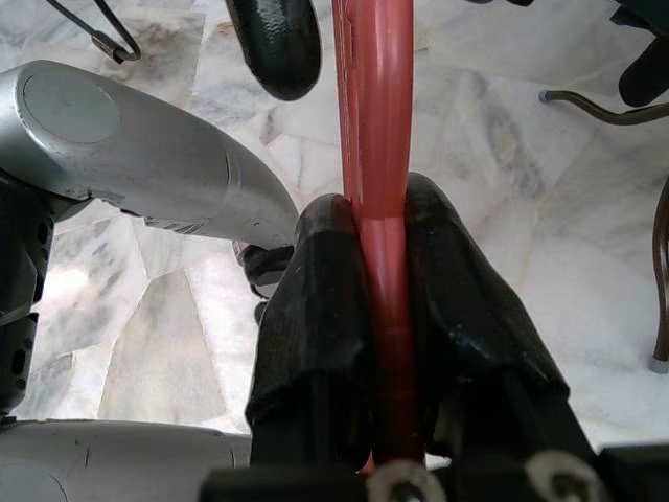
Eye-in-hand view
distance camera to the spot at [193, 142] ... 0.308 m
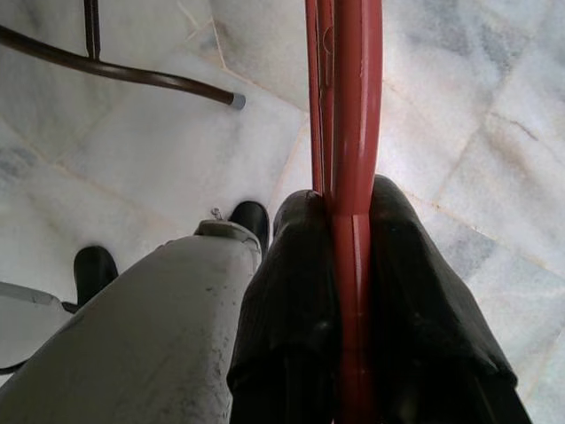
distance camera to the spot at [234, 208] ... 0.620 m
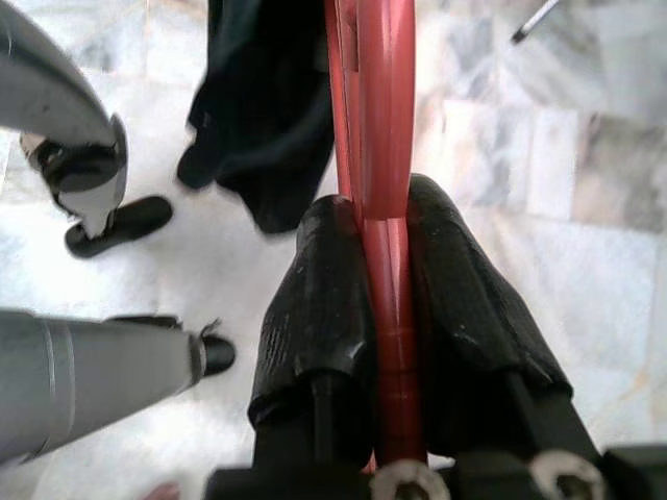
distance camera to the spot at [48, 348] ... 0.242 m
